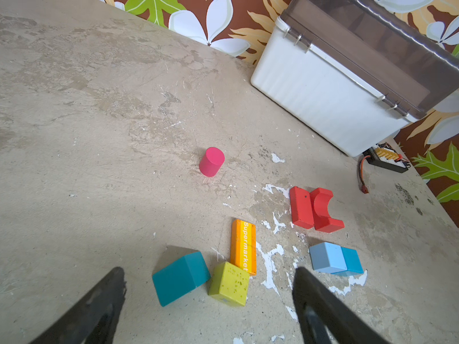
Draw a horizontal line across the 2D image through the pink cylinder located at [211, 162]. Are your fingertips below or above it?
below
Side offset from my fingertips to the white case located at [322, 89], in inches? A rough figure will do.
10 inches right
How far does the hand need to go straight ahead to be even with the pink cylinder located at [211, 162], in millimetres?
about 180 millimetres
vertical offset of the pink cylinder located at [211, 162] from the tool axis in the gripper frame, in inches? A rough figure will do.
1 inch down
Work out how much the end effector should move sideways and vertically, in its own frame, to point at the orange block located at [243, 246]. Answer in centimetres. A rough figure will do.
4 centimetres right, then 10 centimetres down
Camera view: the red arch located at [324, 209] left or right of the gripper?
right
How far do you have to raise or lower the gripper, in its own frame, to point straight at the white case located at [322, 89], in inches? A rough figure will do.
2 inches up
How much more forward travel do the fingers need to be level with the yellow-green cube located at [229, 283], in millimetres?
about 63 millimetres
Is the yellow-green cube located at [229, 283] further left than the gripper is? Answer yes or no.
no
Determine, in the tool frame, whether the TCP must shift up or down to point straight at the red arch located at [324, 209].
down
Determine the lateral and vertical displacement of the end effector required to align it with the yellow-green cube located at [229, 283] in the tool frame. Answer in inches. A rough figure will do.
1 inch right, 4 inches down
